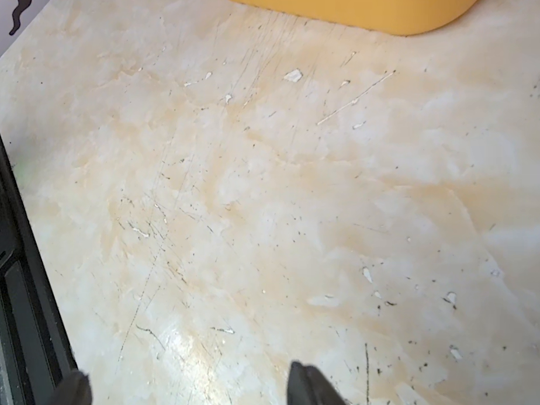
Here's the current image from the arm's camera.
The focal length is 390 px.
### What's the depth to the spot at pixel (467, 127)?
25 centimetres

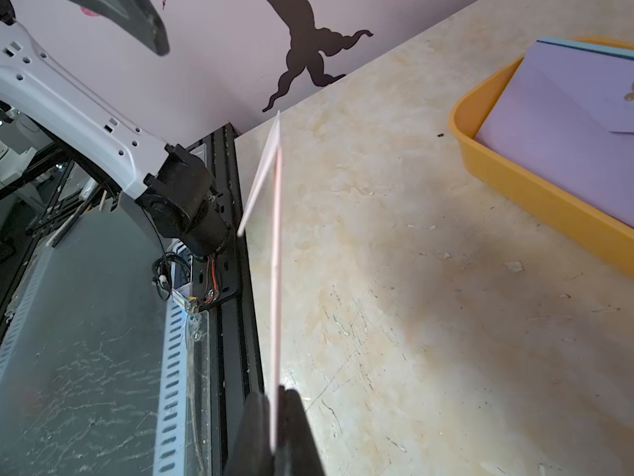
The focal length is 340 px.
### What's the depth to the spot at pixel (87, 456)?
37 centimetres

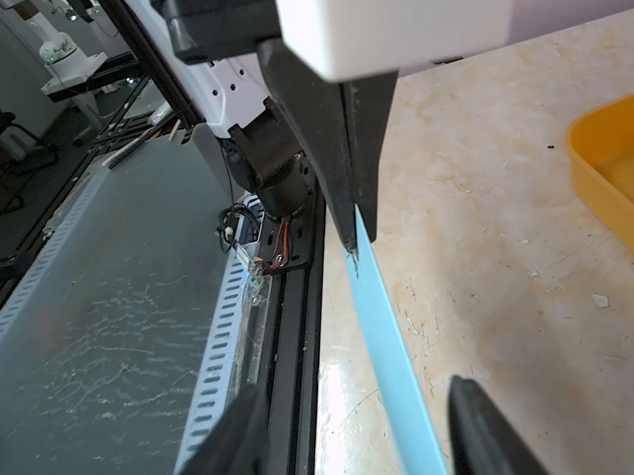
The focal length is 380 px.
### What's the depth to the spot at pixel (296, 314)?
43 centimetres

